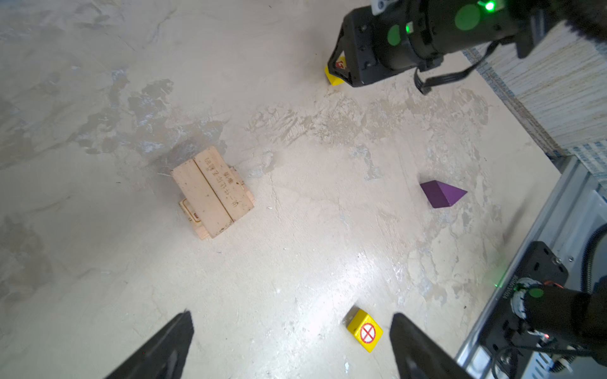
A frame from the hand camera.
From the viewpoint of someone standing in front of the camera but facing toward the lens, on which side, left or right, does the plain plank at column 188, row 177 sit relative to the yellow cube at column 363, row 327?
Right.
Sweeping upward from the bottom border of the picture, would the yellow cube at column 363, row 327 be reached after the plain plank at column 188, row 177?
No.
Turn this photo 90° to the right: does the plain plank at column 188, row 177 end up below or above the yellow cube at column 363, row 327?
Above.
